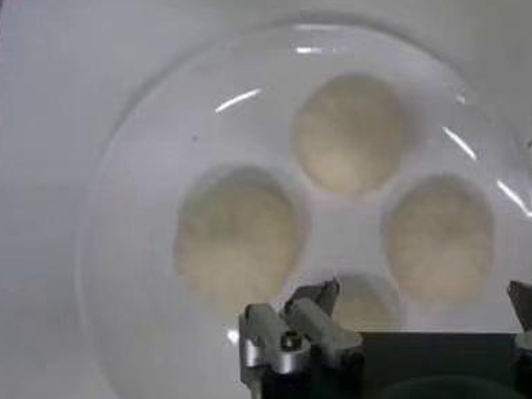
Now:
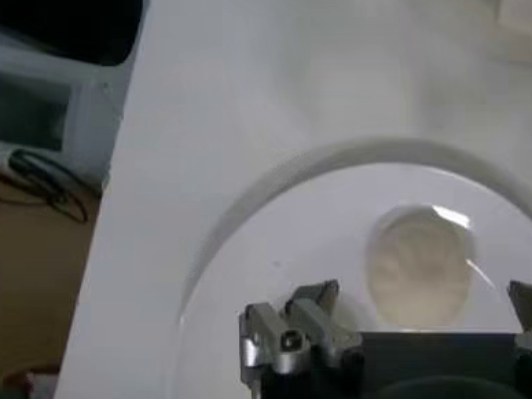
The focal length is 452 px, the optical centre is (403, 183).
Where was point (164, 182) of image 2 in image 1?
[64, 63]
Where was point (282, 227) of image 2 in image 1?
[198, 97]
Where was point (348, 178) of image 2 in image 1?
[265, 42]
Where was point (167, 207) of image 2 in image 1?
[69, 89]
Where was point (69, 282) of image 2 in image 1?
hidden
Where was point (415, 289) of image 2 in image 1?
[349, 160]
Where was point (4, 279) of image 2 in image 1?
out of view
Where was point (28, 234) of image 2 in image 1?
out of view
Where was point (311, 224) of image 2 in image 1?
[230, 94]
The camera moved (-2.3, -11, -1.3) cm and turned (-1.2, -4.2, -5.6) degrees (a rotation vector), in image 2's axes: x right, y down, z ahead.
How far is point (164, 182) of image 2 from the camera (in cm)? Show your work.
In image 1: (64, 63)
Lens distortion: small
Without the rotation = (64, 63) rotated by (1.2, 4.2, 5.6) degrees = (124, 29)
Parallax in y = 29 - 182 = -153 px
Pixels from centre = 29 - 183 = -154 px
Depth = (focal length * move down - pixels from centre * move ahead) / parallax = (452 * (-11) - (-154) * (-1.3)) / (-153) = (-4972 - 200.2) / (-153) = -5172.2 / (-153) = 33.8 cm
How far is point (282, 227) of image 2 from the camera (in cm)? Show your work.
In image 1: (198, 97)
Lens distortion: small
Without the rotation = (198, 97) rotated by (1.2, 4.2, 5.6) degrees = (245, 72)
Parallax in y = 72 - 227 = -155 px
Pixels from centre = 72 - 183 = -111 px
Depth = (focal length * move down - pixels from centre * move ahead) / parallax = (452 * (-11) - (-111) * (-1.3)) / (-155) = (-4972 - 144.3) / (-155) = -5116.3 / (-155) = 33.0 cm
